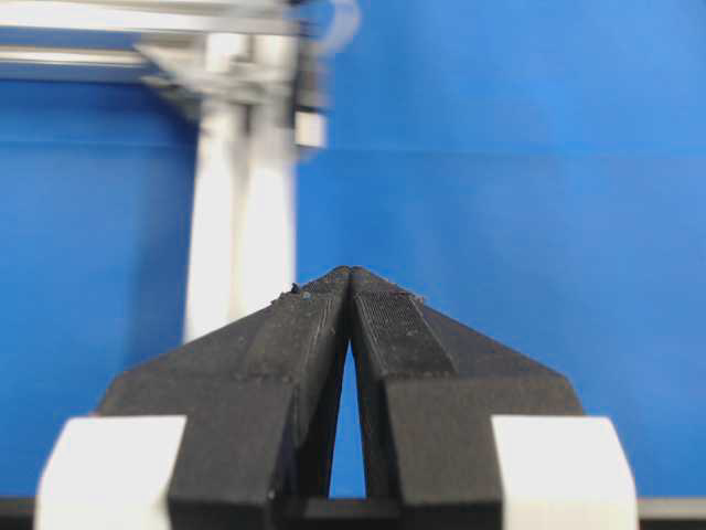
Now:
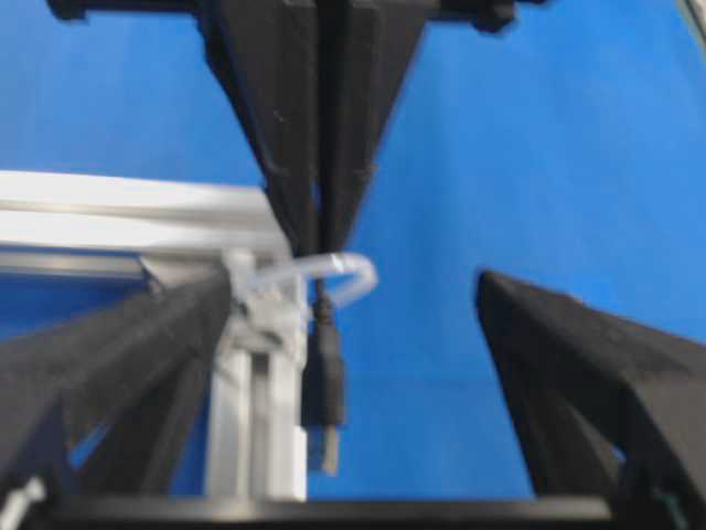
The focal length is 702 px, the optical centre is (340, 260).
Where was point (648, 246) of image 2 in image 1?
[602, 56]
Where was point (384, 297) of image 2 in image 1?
[360, 91]
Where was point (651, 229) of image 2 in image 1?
[605, 43]
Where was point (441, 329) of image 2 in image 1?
[414, 115]
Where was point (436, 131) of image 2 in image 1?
out of view
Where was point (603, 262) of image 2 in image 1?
[562, 67]
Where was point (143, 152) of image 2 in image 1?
out of view
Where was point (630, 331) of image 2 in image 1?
on the gripper
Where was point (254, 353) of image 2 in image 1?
[242, 110]
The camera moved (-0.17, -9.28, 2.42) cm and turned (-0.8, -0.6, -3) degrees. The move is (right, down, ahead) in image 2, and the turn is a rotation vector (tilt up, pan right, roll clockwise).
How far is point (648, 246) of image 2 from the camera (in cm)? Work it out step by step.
In image 1: (602, 56)
Lens distortion: small
Corrected for the turn = (602, 56) rotated by (0.8, 0.6, 3) degrees = (622, 59)
Shift in y = 59 - 246 = -187 px
Pixels from centre = 59 - 260 = -201 px
Depth = (focal length × move down - pixels from centre × move ahead) / shift = (702 × (-9.28) - (-201) × 2.42) / (-187) = (-6514.56 - (-486.42)) / (-187) = -6028.14 / (-187) = 32.2 cm
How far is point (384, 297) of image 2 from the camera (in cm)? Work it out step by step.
In image 1: (360, 91)
Lens distortion: small
Corrected for the turn = (360, 91) rotated by (0.8, 0.6, 3) degrees = (377, 82)
Shift in y = 82 - 297 = -215 px
Pixels from centre = 82 - 260 = -178 px
Depth = (focal length × move down - pixels from centre × move ahead) / shift = (702 × (-9.28) - (-178) × 2.42) / (-215) = (-6514.56 - (-430.76)) / (-215) = -6083.8 / (-215) = 28.3 cm
